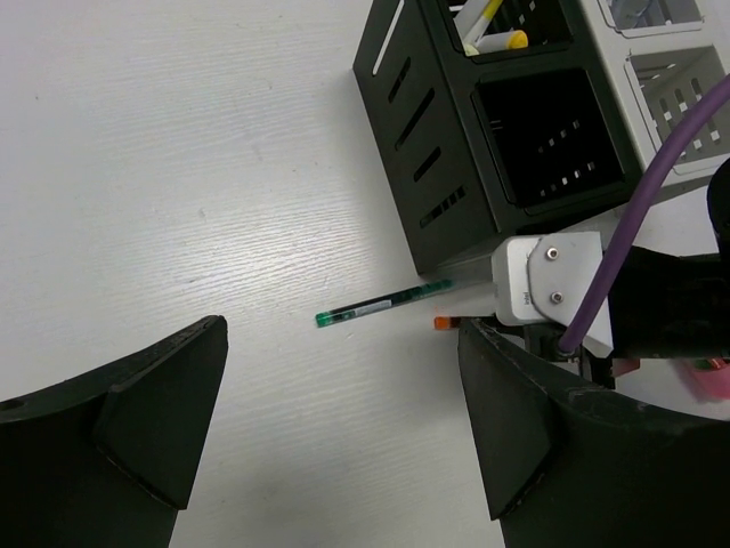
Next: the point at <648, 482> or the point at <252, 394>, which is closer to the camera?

The point at <648, 482>.

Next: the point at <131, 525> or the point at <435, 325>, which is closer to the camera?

The point at <131, 525>.

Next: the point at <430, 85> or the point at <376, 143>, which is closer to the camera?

The point at <430, 85>.

